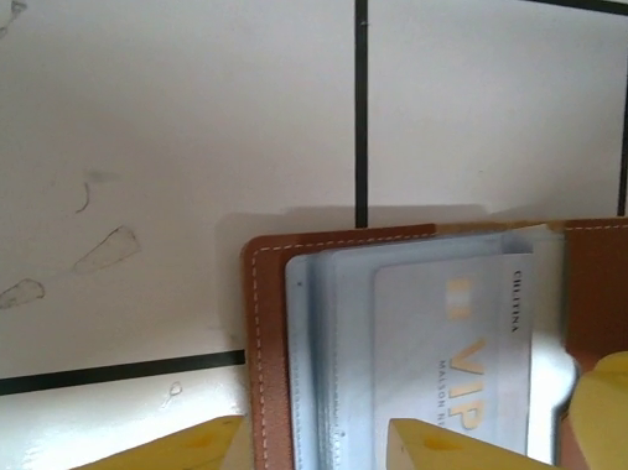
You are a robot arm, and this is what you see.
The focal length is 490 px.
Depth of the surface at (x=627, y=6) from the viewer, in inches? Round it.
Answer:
6 in.
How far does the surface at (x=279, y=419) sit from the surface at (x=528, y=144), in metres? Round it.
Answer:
0.11 m.
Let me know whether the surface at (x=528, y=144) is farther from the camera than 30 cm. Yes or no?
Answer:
No.
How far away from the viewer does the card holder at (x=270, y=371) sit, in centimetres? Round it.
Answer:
12 cm.
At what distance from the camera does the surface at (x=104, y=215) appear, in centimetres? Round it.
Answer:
11 cm.
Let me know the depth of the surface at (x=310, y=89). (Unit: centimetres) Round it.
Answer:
13 cm.
